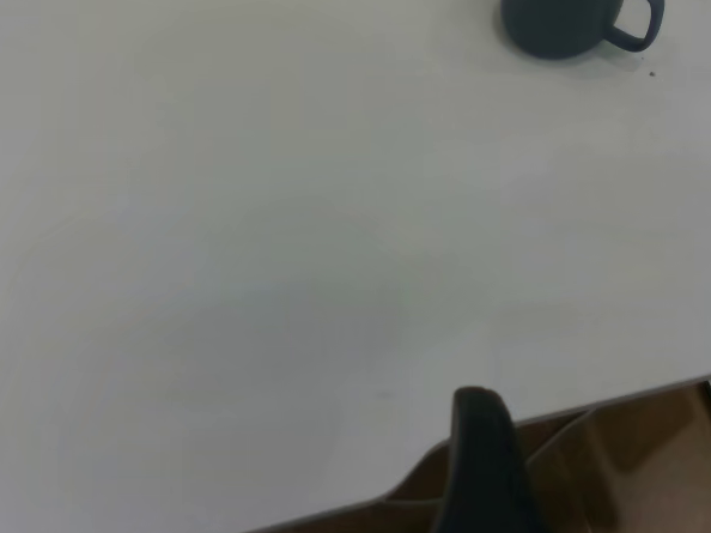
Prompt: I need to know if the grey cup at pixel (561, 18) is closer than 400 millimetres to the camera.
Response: nope

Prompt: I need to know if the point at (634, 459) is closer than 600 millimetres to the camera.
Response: nope

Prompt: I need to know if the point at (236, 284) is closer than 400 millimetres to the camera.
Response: nope

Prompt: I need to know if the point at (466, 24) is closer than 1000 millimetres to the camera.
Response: yep

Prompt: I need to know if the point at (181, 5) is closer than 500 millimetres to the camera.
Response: nope

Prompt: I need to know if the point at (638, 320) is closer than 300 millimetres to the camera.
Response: nope

